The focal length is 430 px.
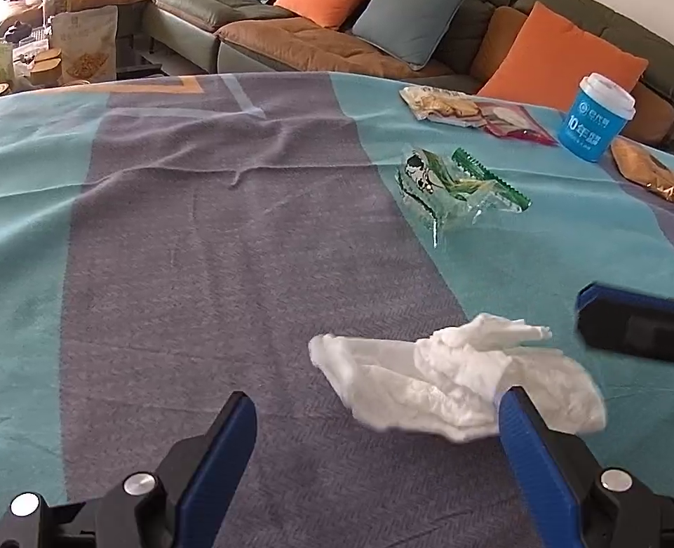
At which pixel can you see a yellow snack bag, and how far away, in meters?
[645,172], 0.350 meters

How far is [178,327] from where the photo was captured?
15.0cm

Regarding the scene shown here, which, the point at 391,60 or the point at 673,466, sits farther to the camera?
the point at 391,60

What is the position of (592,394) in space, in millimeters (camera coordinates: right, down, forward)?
(91, 44, 131)

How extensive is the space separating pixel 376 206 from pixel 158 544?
0.187m

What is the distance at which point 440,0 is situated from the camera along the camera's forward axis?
1194 millimetres

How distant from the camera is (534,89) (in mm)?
1094

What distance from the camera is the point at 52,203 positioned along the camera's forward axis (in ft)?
0.572

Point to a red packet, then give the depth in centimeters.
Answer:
[513,122], 33.9 centimeters

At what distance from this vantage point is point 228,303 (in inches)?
6.38

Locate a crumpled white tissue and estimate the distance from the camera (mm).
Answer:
(442, 379), 133 mm

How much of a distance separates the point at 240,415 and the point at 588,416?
0.116m

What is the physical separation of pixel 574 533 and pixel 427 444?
81 millimetres

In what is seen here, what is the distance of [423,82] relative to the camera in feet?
4.070

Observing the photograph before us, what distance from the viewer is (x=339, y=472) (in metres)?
0.126

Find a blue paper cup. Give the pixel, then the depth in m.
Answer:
(594, 118), 0.320 m

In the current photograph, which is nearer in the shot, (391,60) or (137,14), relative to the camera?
(391,60)

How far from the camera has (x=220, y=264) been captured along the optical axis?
174 millimetres

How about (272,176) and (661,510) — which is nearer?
(661,510)

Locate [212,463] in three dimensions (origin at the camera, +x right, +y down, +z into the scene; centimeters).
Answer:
(-2.7, 3.9, 8.2)

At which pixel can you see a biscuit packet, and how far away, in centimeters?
(438, 101), 31.5 centimeters

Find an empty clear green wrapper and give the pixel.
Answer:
[454,189]

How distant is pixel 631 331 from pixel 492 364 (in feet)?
0.158
